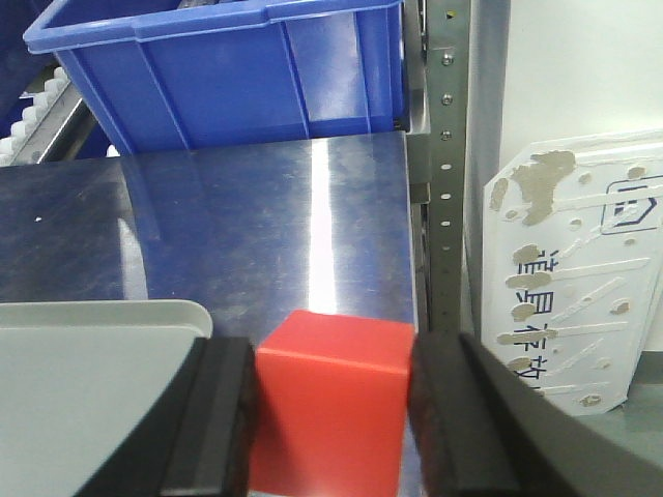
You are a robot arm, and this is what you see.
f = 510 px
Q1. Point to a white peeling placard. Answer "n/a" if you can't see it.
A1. x=570, y=269

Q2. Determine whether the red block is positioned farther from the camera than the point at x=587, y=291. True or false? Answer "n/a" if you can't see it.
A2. False.

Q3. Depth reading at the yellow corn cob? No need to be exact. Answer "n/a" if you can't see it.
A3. n/a

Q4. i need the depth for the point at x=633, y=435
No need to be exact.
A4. Roughly 1.02 meters.

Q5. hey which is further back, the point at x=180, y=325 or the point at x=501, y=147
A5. The point at x=501, y=147.

